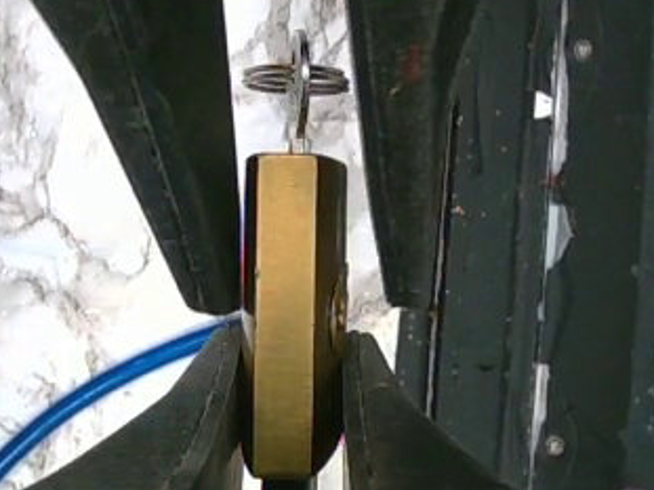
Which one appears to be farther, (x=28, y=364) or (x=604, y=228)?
(x=604, y=228)

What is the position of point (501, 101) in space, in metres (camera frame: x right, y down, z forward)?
(0.105, -0.086, 0.495)

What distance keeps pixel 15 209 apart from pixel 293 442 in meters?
0.375

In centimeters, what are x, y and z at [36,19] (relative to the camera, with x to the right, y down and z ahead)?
(-15.8, -12.3, 44.9)

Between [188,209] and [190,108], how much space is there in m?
0.013

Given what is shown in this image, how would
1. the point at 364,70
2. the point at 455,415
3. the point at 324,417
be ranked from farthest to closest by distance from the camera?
1. the point at 455,415
2. the point at 324,417
3. the point at 364,70

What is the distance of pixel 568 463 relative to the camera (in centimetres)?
49.6

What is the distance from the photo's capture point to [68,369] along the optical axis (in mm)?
450

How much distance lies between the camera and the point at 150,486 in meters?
0.081

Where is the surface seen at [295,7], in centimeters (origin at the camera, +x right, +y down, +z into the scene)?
(-1.8, -13.6, 47.4)

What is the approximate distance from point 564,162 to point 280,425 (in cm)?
42.2

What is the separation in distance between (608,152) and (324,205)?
43.0cm

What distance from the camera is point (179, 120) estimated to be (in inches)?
4.02

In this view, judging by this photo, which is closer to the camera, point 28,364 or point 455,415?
point 28,364

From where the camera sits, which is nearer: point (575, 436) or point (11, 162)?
point (11, 162)

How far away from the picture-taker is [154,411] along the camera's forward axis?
0.341 ft

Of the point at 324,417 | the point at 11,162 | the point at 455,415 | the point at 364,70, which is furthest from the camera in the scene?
the point at 455,415

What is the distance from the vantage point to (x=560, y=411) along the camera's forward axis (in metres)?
0.496

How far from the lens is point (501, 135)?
49.5 centimetres

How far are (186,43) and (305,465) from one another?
0.193 ft

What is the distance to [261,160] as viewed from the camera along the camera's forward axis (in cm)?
11.2

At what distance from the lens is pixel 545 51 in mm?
499

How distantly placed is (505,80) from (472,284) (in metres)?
0.124
